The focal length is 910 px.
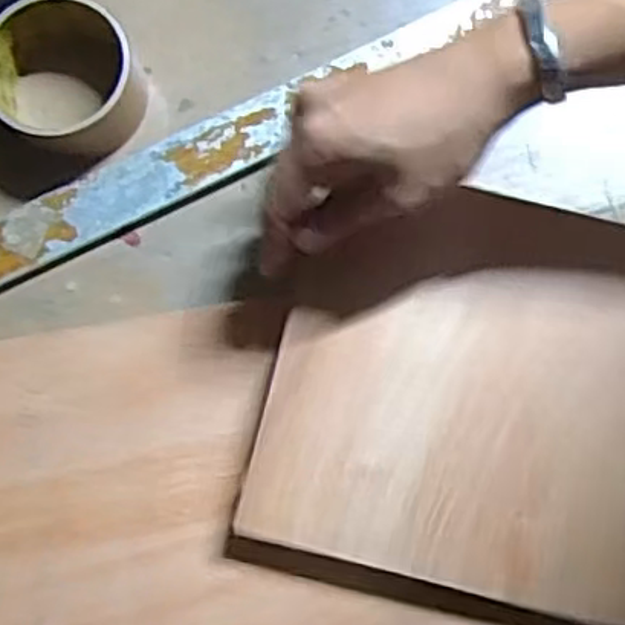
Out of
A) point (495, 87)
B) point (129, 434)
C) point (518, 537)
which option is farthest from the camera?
point (129, 434)

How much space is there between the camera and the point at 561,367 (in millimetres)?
469

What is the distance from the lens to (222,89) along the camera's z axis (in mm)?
544

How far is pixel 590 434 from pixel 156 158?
11.20 inches

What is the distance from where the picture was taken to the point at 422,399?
474 millimetres

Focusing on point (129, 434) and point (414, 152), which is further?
point (129, 434)

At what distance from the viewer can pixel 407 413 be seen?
18.67 inches

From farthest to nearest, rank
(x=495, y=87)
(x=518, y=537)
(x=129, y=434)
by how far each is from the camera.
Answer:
(x=129, y=434), (x=518, y=537), (x=495, y=87)

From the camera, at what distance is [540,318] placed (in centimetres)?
47.1

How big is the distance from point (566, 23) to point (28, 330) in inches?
12.99

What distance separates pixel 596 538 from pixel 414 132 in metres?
0.23

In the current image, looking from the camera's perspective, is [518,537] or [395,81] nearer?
[395,81]

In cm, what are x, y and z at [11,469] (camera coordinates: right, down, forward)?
(-16.4, 8.5, 51.4)

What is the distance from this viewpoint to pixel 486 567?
467 millimetres

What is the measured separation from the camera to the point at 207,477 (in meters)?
0.51

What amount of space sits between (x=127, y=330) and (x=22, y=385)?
2.54 inches

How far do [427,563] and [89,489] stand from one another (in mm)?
186

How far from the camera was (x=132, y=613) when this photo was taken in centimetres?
50.0

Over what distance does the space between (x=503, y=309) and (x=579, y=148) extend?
0.385ft

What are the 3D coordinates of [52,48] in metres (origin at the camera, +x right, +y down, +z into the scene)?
(-0.154, -0.157, 0.542)

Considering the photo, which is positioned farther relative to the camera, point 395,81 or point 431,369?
point 431,369

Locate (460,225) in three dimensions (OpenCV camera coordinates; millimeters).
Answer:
(79, -46, 480)

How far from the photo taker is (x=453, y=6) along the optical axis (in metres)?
0.53
